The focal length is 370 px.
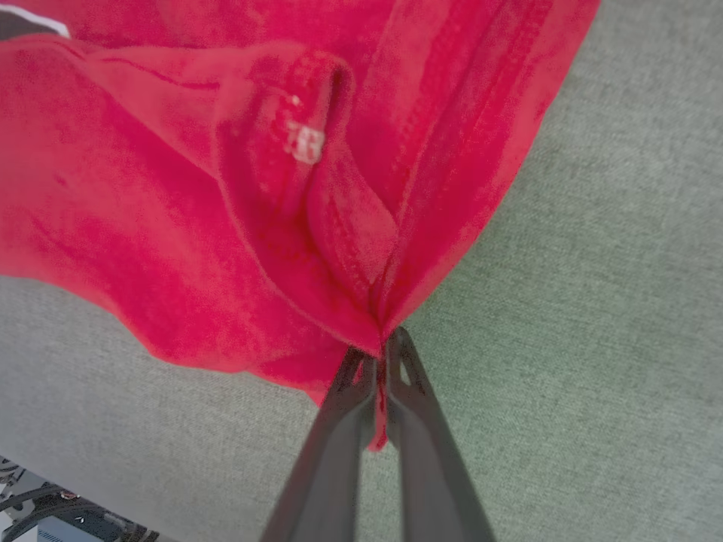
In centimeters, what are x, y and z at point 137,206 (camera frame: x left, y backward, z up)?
(7.3, -12.2, 2.1)

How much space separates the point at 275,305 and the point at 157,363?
0.205 ft

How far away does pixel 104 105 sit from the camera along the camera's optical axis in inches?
4.51

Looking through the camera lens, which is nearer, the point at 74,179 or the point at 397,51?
the point at 397,51

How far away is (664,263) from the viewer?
0.11m

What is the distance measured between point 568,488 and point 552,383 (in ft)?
0.13

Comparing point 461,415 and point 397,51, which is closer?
point 397,51

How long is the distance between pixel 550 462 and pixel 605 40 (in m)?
0.13

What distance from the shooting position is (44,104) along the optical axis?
0.12m

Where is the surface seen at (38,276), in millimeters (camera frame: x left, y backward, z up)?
(118, -137, -2)

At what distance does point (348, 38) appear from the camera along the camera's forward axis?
97 mm

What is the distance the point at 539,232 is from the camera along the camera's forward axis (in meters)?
0.11

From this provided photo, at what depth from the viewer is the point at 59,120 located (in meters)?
0.12

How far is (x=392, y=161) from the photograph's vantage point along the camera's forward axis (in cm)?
9.9

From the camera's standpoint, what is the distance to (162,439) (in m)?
0.15

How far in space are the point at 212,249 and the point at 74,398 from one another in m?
0.10

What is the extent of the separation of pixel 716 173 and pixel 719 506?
0.11 m

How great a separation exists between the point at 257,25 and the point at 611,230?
118 mm

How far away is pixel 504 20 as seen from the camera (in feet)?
0.29

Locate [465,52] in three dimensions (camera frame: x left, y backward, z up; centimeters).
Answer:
(-2.6, -9.3, 5.6)
